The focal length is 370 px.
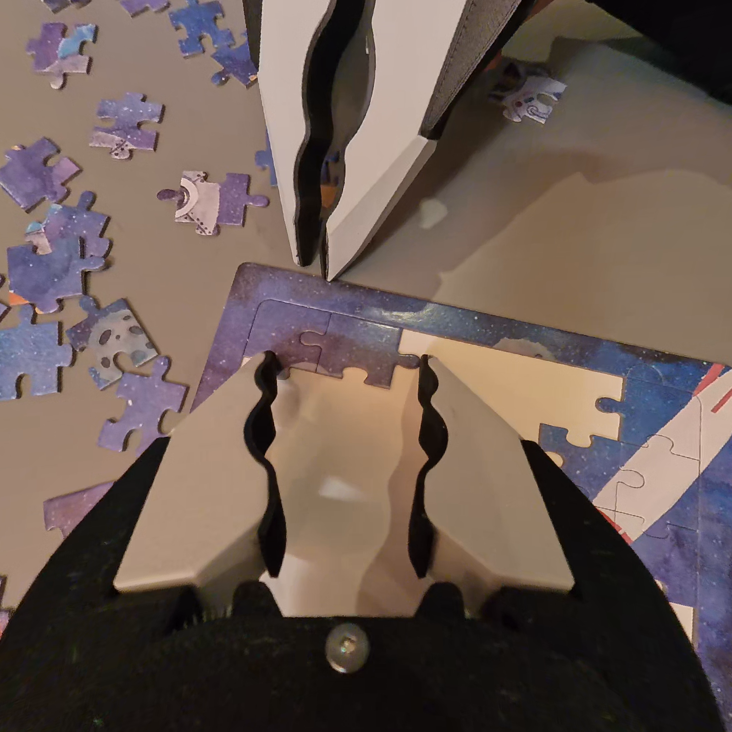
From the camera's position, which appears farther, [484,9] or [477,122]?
[477,122]

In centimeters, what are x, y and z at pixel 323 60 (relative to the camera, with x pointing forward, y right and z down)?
(12.7, -1.4, -9.7)

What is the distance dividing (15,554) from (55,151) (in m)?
0.181

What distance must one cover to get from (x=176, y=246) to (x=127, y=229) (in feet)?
0.081

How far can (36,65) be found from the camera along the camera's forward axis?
194mm

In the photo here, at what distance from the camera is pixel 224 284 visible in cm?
16.5

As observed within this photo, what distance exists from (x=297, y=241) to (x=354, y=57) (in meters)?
0.068

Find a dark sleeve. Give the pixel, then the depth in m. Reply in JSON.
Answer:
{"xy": [700, 26], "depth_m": 0.181}

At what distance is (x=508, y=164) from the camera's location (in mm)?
188

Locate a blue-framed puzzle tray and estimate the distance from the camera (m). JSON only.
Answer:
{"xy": [533, 331], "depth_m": 0.163}

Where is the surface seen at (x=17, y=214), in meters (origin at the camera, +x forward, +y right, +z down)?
(0.171, -0.160, -0.068)

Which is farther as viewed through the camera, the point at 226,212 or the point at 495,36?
the point at 226,212

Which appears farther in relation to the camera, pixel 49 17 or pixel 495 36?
pixel 49 17

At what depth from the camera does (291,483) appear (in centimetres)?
14.1

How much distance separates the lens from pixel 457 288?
0.552 feet

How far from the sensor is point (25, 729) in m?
0.041

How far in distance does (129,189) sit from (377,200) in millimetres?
125

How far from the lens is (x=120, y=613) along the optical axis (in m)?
0.053

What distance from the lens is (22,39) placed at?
20.0 cm
